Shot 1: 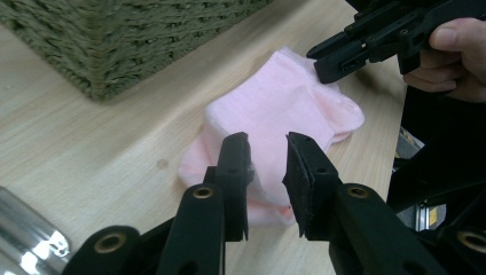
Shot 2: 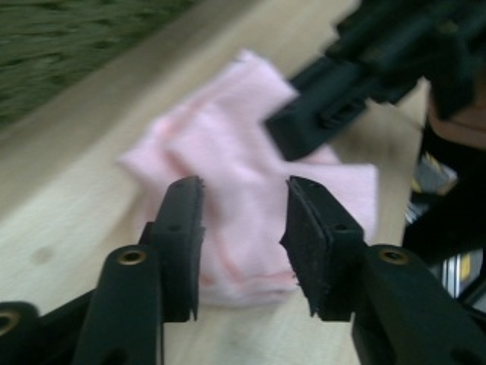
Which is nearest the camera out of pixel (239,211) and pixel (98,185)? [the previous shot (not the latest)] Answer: pixel (239,211)
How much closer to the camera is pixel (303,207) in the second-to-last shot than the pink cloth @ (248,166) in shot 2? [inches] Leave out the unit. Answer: 1.0
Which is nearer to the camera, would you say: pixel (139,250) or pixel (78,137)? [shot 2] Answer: pixel (139,250)
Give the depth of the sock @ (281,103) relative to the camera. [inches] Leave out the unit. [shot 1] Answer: 7.5
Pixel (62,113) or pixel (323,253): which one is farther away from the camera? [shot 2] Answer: pixel (62,113)
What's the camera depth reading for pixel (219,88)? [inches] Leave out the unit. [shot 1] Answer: 7.3
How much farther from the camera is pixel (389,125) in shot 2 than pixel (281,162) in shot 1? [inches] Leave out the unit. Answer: 4.3
